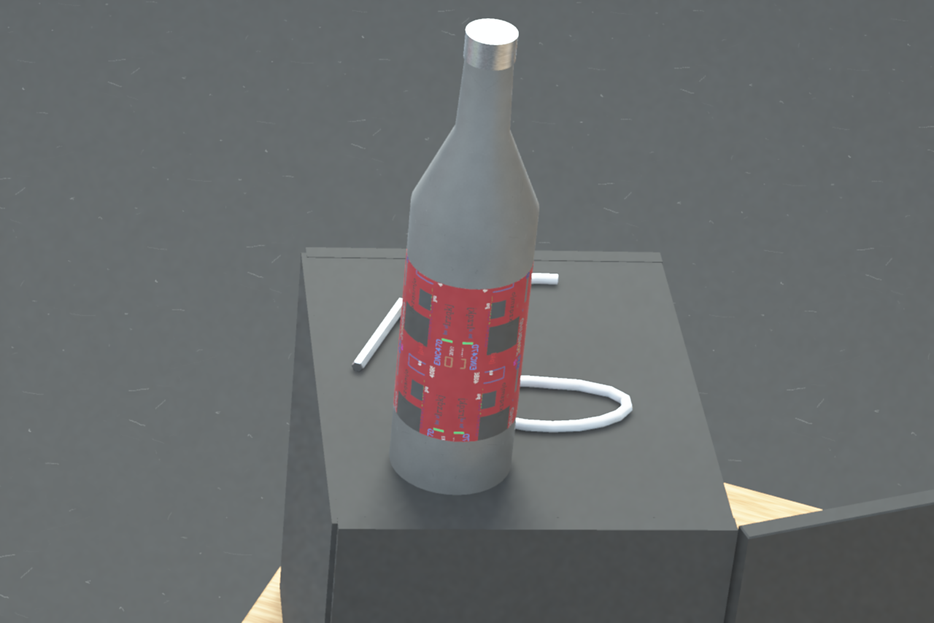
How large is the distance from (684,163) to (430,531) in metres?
2.226

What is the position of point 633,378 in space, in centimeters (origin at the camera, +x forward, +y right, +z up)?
(214.0, 10.8, -4.4)

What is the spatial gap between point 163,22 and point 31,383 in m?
0.856

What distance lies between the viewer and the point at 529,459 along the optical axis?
80.95 inches

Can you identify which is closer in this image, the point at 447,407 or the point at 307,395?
the point at 447,407

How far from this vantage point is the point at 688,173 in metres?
4.148

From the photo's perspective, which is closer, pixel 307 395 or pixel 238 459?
pixel 307 395

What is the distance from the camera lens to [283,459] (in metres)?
3.567

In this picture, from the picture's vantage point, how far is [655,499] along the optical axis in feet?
6.665

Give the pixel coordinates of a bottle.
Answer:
[466,287]

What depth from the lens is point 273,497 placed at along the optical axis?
3.508 meters

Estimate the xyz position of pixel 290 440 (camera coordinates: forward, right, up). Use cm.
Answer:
(231.0, -12.4, -9.1)

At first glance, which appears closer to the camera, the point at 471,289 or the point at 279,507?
the point at 471,289

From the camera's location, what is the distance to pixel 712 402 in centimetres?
372.7

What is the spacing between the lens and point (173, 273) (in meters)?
3.859

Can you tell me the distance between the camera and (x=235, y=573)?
339.4 centimetres

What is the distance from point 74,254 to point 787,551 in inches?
77.69

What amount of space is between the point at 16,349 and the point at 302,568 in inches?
61.60
